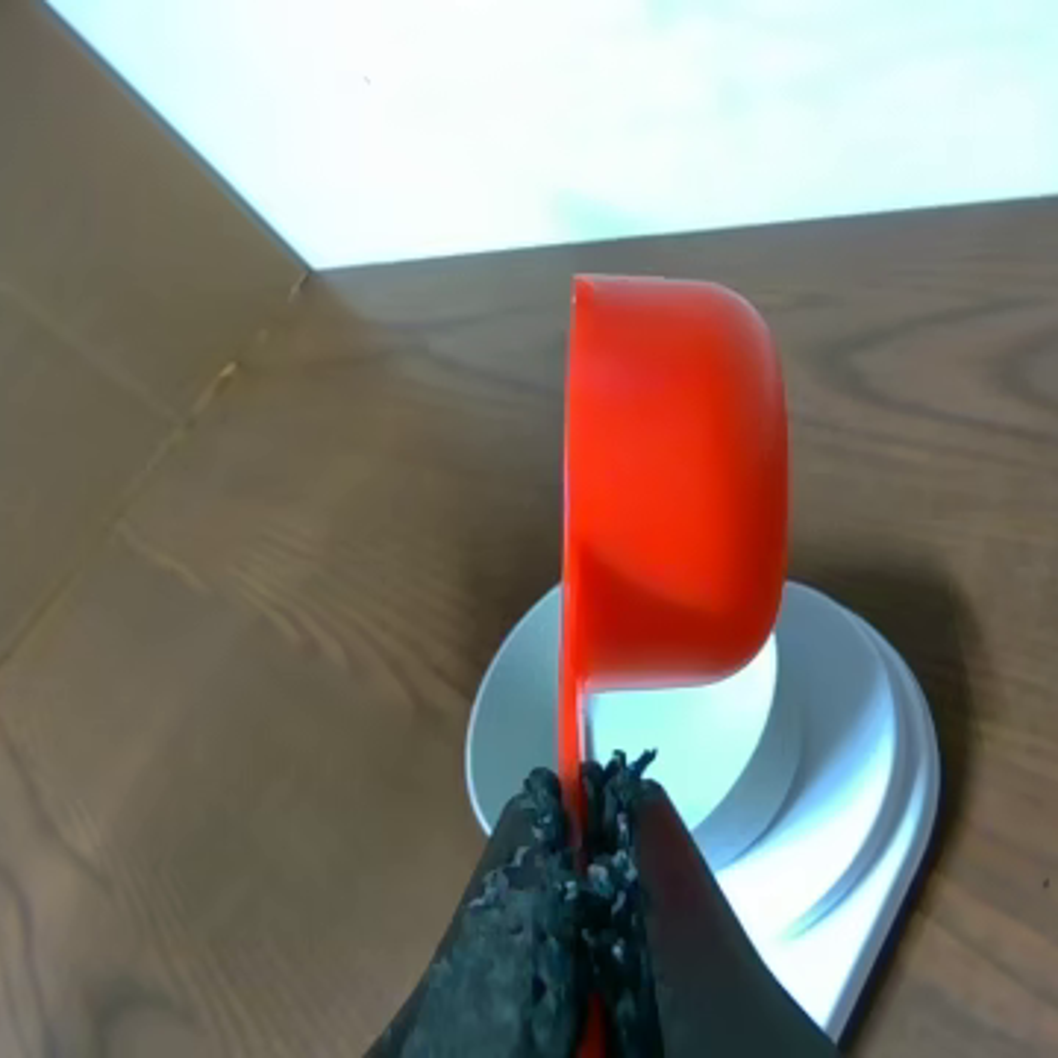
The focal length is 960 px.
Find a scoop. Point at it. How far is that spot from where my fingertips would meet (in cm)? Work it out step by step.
Where the fingertips would meet: at (558, 873), depth ≈ 9.5 cm
Scoop: at (671, 383), depth ≈ 10.3 cm
Forward = object depth − fingertip depth = 10.3 − 9.5 = 0.8 cm
Right of the fingertips ≈ 1.2 cm
Down from the fingertips ≈ -5.0 cm
Straight-line distance = √(forward² + right² + down²) = √(0.8² + 1.2² + (-5.0)²) = 5.2 cm
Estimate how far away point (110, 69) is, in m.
0.899
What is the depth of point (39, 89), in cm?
86.7
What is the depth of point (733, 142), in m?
0.539
